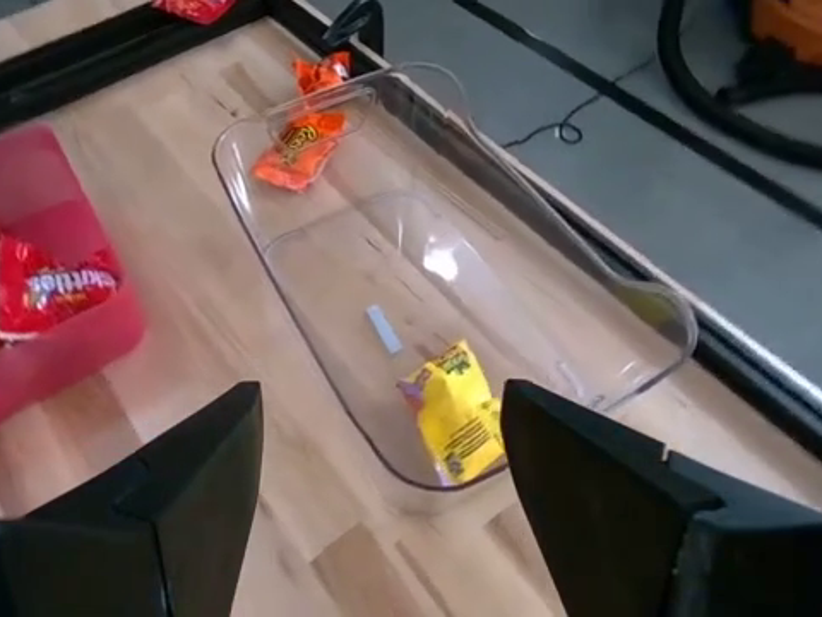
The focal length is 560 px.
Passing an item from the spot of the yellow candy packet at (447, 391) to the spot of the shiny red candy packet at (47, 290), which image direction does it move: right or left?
Left
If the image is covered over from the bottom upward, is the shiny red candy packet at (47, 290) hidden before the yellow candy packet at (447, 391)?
No
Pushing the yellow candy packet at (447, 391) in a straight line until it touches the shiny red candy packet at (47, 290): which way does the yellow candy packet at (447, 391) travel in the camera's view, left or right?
Left
